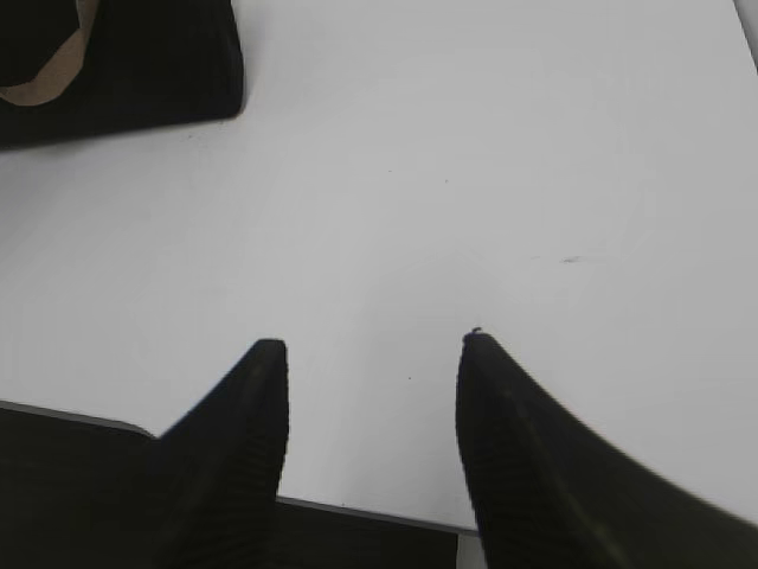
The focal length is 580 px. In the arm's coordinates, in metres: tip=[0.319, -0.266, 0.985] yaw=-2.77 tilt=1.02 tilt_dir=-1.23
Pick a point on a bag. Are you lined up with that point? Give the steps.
Bag: pixel (132, 61)
Going straight down, the gripper lands at: (352, 543)
Gap right in the image ≈ -0.144 m
Gap up in the image ≈ 0.271 m
Image right, in the arm's axes = (cos(yaw), sin(yaw)) = (cos(-2.77), sin(-2.77)) = (-0.932, -0.363)
Image up, in the arm's axes = (-sin(yaw), cos(yaw)) = (0.363, -0.932)
Move = gap right × image right + gap up × image up = -0.144 × (-0.932, -0.363) + 0.271 × (0.363, -0.932) = (0.233, -0.200) m
Target = tip + move = (0.319, -0.266) + (0.233, -0.200) = (0.552, -0.466) m
Length of the move = √(0.233² + (-0.200)²) = 0.307 m
Lined up (within 0.02 m)? 0.307 ≥ 0.02, so no
